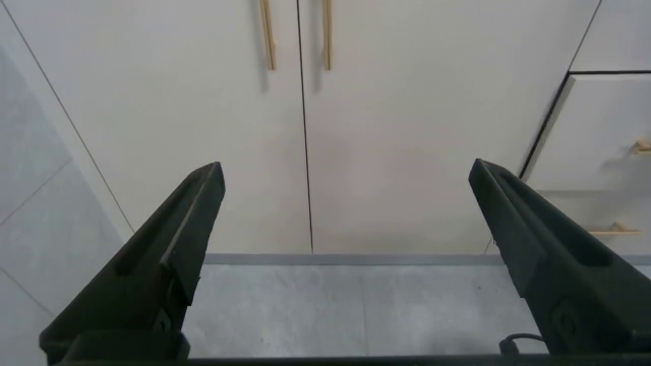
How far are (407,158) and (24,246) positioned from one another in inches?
25.91

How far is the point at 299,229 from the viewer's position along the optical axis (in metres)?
0.730

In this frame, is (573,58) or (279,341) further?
(279,341)

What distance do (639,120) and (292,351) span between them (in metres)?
0.798

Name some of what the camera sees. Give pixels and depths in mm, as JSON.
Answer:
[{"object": "cupboard doors", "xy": [309, 100], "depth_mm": 535}]

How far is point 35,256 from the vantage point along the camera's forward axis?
0.539 metres

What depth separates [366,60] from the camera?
0.493m

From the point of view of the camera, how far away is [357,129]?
0.570 metres

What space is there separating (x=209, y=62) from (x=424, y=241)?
0.571 metres

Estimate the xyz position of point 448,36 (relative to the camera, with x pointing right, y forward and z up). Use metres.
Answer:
(0.177, 0.470, 0.225)

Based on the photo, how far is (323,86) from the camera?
0.521 m

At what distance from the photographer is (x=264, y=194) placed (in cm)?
66.4

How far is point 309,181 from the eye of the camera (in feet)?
2.110

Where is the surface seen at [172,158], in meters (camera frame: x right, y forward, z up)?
(-0.282, 0.606, 0.062)

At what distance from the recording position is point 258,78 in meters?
0.511

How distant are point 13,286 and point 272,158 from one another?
453 millimetres

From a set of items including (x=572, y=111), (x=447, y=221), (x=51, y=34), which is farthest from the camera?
(x=447, y=221)

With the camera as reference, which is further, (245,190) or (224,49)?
(245,190)
